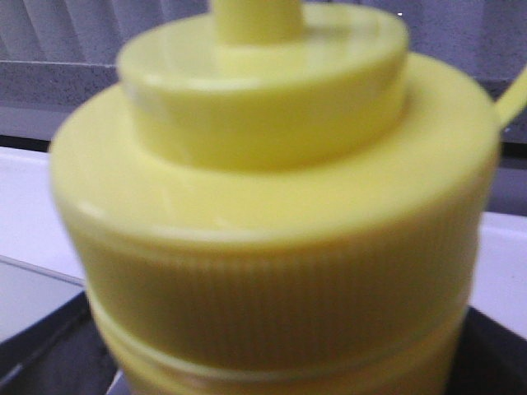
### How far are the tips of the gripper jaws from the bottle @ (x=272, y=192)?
approximately 2.8 inches

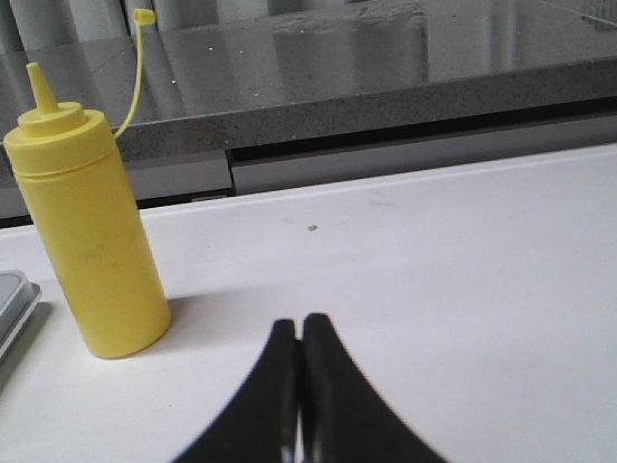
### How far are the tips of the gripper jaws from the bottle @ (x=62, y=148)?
approximately 9.7 inches

